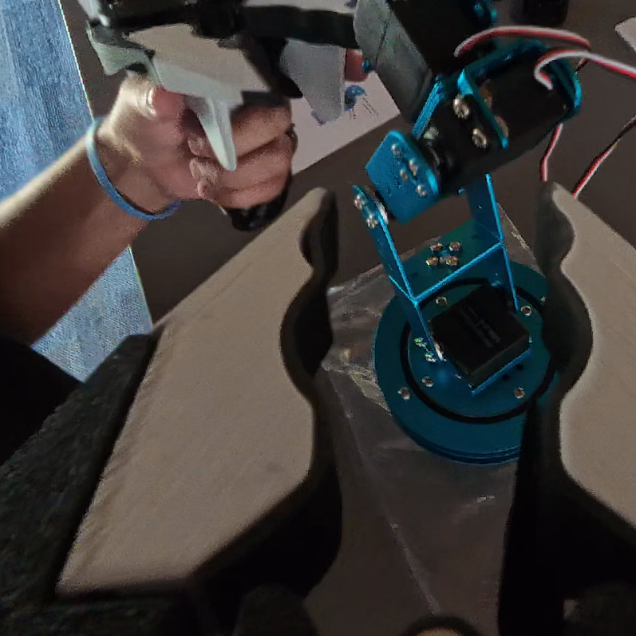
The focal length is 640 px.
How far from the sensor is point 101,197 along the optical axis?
0.41 metres

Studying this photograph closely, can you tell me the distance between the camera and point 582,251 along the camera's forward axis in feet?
0.33

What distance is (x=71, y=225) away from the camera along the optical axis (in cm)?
41.9

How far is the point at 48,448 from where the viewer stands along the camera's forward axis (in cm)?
8.5

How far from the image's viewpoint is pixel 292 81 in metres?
0.32

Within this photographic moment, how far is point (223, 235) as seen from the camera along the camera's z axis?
0.53m

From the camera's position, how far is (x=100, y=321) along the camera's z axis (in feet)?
5.85

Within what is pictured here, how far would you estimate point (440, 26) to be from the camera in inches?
7.03

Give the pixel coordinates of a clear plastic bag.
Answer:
[409, 478]
